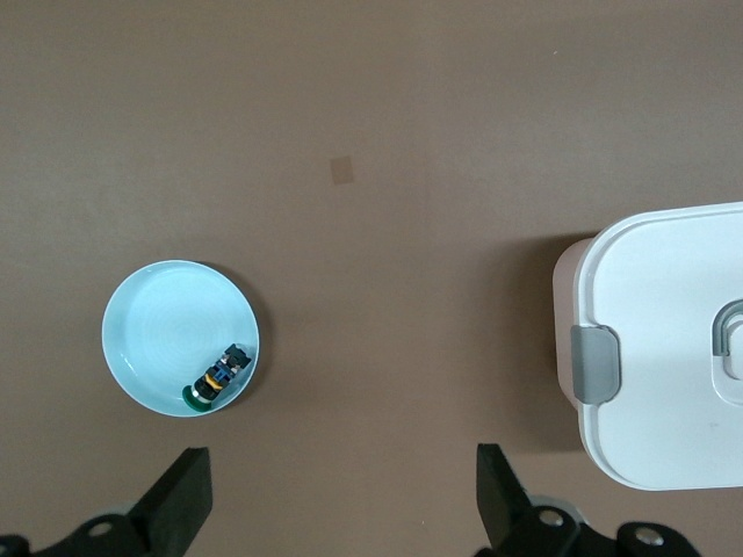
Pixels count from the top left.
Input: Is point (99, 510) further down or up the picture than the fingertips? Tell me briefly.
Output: In the picture, point (99, 510) appears further down.
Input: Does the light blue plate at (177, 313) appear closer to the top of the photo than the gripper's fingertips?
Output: Yep.
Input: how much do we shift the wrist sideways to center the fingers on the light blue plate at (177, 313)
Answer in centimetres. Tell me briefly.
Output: Maybe 22.6 centimeters left.
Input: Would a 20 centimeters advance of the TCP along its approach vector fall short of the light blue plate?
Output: Yep
